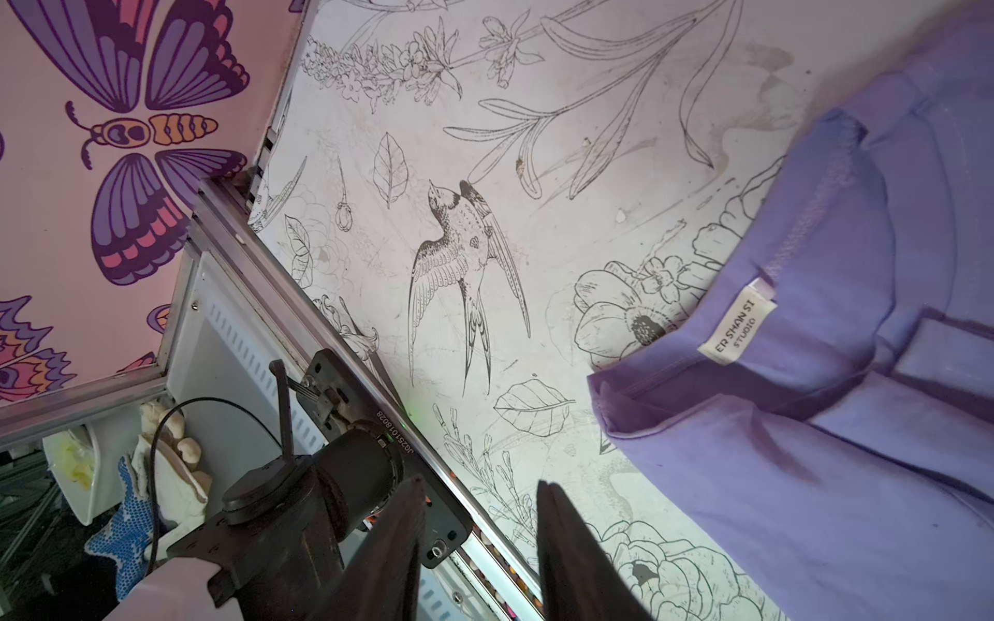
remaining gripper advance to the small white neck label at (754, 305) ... 4 inches
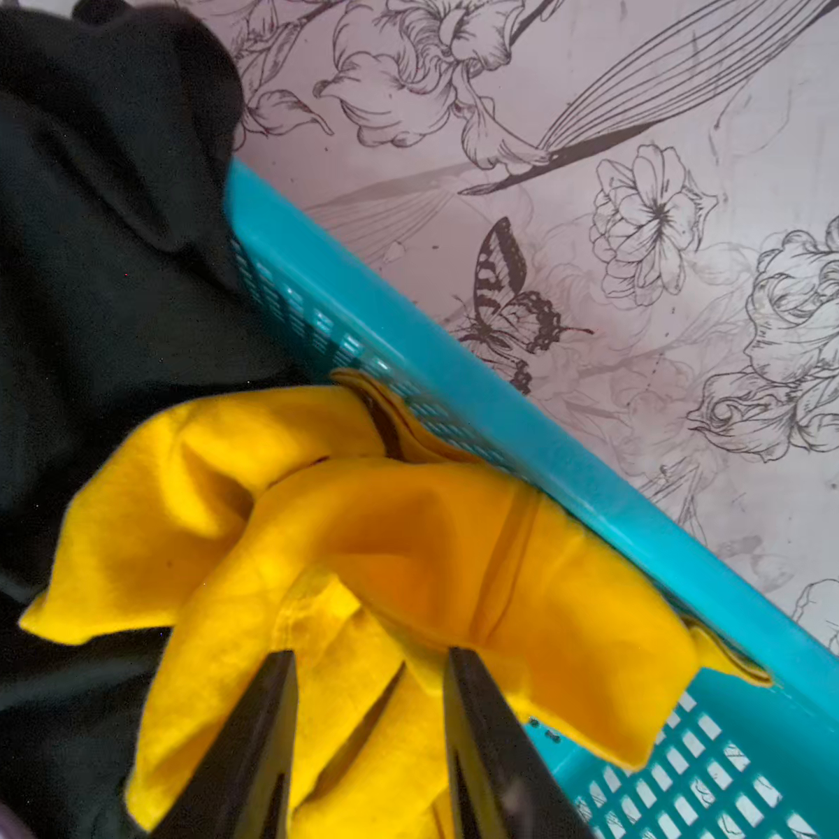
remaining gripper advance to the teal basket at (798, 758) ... 2 inches
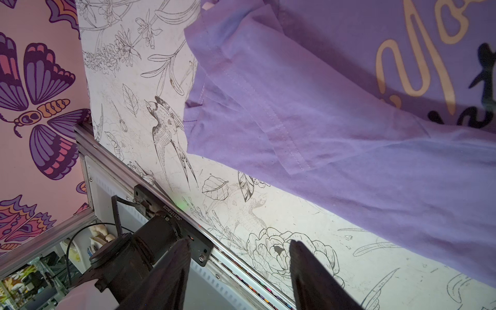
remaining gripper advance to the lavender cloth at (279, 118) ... 4 inches
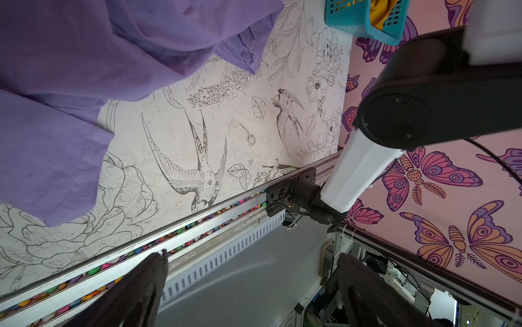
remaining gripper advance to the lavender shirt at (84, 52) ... 5 inches
